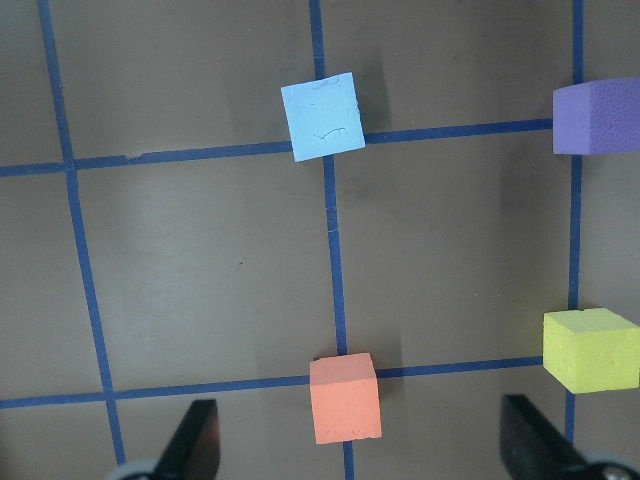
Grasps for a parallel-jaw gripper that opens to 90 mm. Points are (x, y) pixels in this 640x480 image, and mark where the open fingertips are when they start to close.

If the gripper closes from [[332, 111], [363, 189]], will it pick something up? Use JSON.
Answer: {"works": false, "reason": "finger_hits_object"}

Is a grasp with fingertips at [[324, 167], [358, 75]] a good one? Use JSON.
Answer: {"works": true}

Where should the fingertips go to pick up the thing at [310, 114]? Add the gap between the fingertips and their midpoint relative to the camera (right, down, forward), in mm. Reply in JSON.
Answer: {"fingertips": [[278, 129], [368, 110]], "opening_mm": 81, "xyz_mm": [-3, -103, 408]}

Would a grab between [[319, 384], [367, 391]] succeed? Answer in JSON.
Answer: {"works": false, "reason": "too_narrow"}

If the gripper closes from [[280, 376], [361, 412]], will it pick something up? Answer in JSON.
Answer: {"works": false, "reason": "finger_hits_object"}

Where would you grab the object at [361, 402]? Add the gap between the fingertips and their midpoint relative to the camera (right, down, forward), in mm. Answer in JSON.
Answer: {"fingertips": [[302, 400], [386, 389]], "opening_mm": 83, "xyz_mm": [18, 155, 453]}

